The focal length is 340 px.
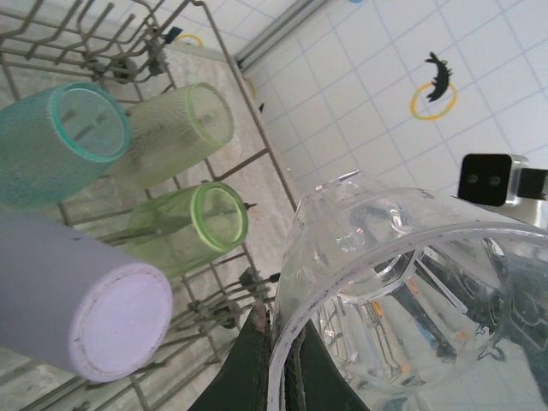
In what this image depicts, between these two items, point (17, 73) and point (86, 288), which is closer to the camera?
point (86, 288)

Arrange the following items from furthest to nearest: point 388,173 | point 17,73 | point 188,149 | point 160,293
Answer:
point 388,173 > point 17,73 > point 188,149 > point 160,293

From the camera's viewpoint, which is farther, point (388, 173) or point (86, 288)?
point (388, 173)

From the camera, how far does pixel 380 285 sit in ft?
0.524

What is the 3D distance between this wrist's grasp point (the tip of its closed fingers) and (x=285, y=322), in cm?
2.0

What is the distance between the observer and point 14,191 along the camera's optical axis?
8.97 inches

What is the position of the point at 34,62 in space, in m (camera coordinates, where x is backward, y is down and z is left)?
(-0.356, -0.156, 0.256)

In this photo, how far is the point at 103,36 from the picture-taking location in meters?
0.446

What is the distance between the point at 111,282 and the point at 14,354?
16.4 cm

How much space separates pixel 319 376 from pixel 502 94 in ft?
2.195

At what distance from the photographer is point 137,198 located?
1.272 feet

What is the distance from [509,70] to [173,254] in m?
0.608

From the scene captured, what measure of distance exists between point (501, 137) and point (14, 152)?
0.675 m

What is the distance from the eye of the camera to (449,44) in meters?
0.583

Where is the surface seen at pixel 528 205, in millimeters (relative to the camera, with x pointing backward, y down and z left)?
(-249, -1, -192)

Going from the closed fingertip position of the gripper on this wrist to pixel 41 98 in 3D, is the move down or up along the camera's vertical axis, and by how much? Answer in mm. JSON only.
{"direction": "up", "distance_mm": 98}

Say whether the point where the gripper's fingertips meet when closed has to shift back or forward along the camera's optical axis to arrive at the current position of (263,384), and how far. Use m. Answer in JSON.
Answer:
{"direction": "back", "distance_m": 0.033}

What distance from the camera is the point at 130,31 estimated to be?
50.3 centimetres

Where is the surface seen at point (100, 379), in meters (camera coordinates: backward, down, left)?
(-0.161, 0.084, 0.084)

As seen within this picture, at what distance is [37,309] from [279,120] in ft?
2.220

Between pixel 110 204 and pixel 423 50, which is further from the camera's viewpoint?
pixel 423 50

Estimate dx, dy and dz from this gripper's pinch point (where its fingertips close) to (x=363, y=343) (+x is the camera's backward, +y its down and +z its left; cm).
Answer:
(-5.8, 3.0, -4.0)

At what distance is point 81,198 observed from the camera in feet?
1.101

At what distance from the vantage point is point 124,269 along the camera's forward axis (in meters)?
0.168

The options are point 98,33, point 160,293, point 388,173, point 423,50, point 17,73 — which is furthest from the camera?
point 388,173

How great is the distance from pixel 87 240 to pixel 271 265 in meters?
0.361

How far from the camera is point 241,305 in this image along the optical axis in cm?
41.3
